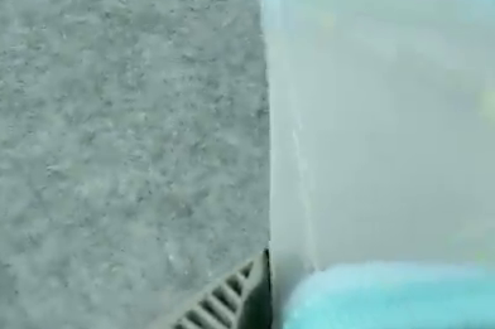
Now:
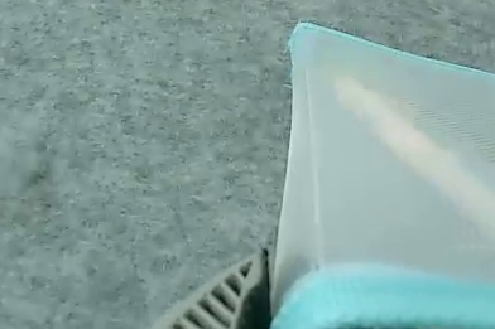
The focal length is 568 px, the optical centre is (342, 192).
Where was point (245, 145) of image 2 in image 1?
[96, 104]
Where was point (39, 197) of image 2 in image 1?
out of view
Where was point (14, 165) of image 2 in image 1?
out of view
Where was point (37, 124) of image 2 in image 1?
out of view
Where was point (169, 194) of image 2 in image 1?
[20, 174]
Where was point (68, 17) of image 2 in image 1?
out of view
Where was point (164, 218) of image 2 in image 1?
[18, 200]
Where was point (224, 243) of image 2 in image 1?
[88, 213]
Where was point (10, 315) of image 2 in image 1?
out of view
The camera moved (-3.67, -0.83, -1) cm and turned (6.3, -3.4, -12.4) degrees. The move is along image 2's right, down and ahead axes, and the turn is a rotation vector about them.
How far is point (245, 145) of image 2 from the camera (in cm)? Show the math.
Match in image 1: (96, 104)
Lens distortion: small
Corrected for the turn = (96, 104) rotated by (-6.3, 3.4, 12.4) degrees = (155, 123)
Shift in x = 155 − 245 = -90 px
Pixels from centre = 155 − 342 = -187 px
Depth = (focal length × move right − pixels from centre × move ahead) / shift = (568 × (-3.67) − (-187) × (-1)) / (-90) = (-2084.56 − 187) / (-90) = -2271.56 / (-90) = 25.2 cm
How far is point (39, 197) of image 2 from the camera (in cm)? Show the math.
Match in image 1: out of view, so can't triangulate
Estimated depth ≈ 22.8 cm
